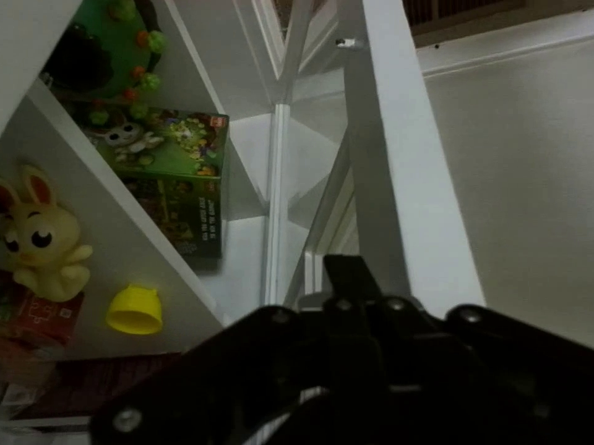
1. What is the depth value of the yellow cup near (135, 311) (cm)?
43 cm
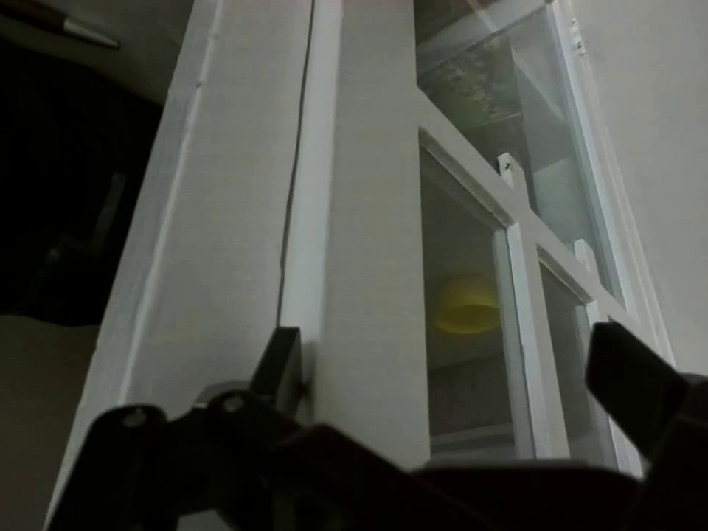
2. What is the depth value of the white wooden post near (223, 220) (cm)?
17 cm
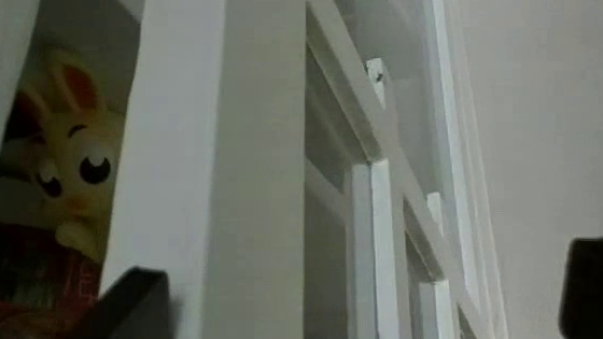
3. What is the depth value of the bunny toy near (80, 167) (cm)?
35 cm
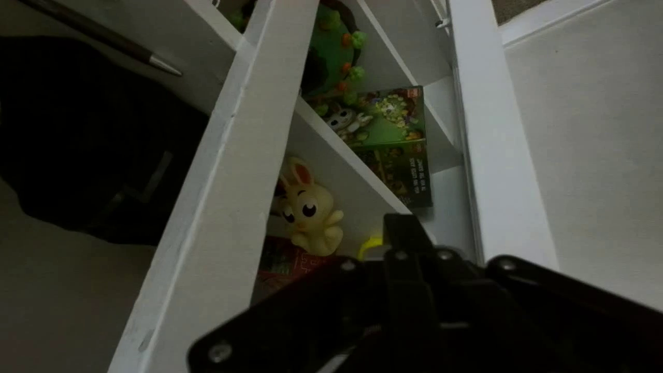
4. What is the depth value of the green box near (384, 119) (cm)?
60 cm
